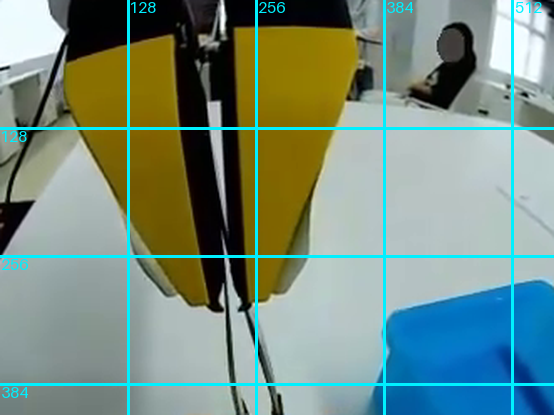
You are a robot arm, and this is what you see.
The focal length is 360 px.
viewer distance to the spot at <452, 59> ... 1933 millimetres
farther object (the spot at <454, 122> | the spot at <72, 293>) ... The spot at <454, 122>
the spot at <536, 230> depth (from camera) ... 325 millimetres
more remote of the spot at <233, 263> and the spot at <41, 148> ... The spot at <41, 148>
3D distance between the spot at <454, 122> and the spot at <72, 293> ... 809 millimetres
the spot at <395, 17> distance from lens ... 3966 millimetres
